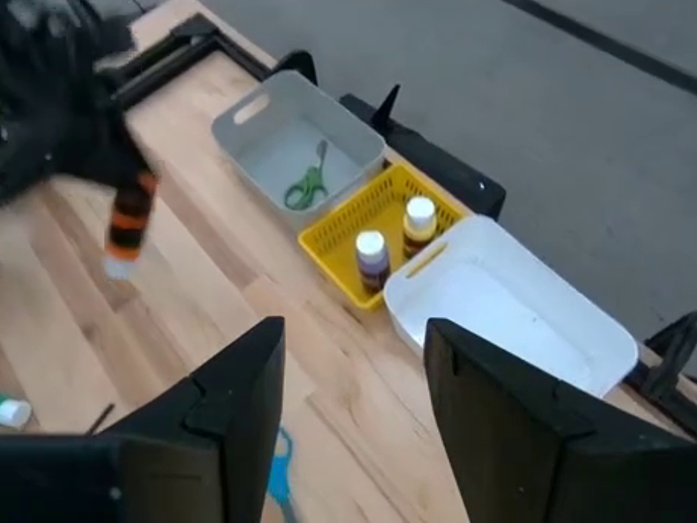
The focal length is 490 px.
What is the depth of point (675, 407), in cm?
44.3
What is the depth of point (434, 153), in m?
1.061
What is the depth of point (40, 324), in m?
0.603
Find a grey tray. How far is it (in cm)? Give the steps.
Position in the image: (281, 147)
Endpoints: (254, 186), (337, 103)
Size in the image = √((337 − 254)² + (186 − 103)²) = 117 px
Real size ≈ 15.3 cm
Distance = focal length × real size ÷ size in the image = 490 × 15.3 ÷ 117 = 64.1 cm
